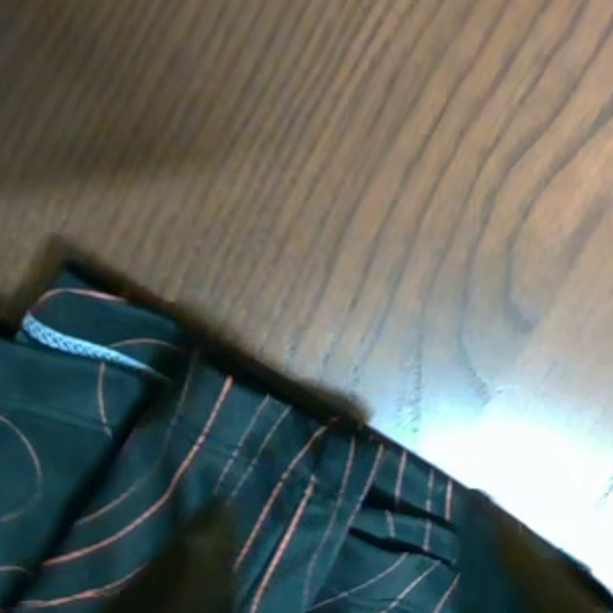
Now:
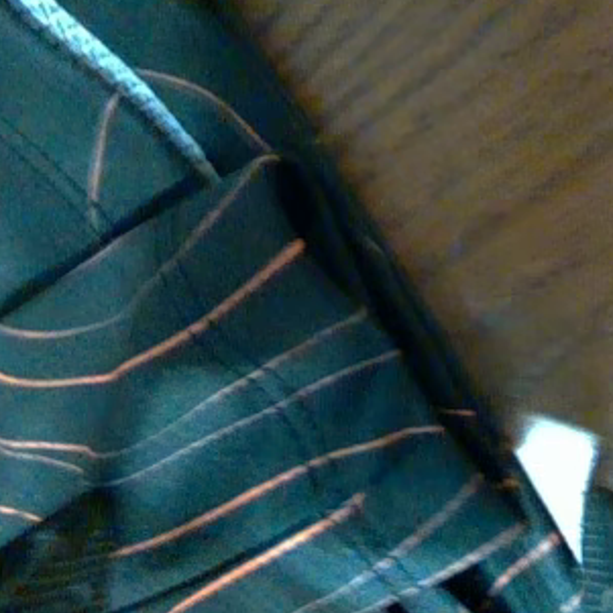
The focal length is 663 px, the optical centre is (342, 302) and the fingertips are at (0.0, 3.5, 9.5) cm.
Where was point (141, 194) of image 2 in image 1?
[126, 405]
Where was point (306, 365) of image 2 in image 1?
[257, 431]
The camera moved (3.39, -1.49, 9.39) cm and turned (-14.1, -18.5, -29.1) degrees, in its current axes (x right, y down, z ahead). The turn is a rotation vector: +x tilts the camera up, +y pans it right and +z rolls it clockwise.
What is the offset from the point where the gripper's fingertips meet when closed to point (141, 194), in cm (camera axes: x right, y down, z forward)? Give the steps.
In image 1: (126, 405)
Lens distortion: small
Corrected for the turn = (126, 405) rotated by (14.1, 18.5, 29.1) degrees = (358, 185)
Parallax in x = 358 - 141 = 217 px
Pixels from centre = 358 - 342 = 16 px
Depth = (focal length * move right - pixels from centre * move ahead) / parallax = (663 * 3.39 - 16 * 9.39) / 217 = (2247.57 - 150.24) / 217 = 2097.33 / 217 = 9.7 cm
Right of the camera = (x - centre x) * depth / focal length = (141 - 342) * 9.7 / 663 = -2.9 cm
Down from the camera = (y - centre y) * depth / focal length = (194 - 302) * 9.7 / 663 = -1.6 cm
From the fingertips = (right, down, depth) - fingertips = (-2.9, -1.6, 9.7) - (0.0, 3.5, 9.5) = (-2.9, -5.1, 0.2) cm
Between the fingers? no
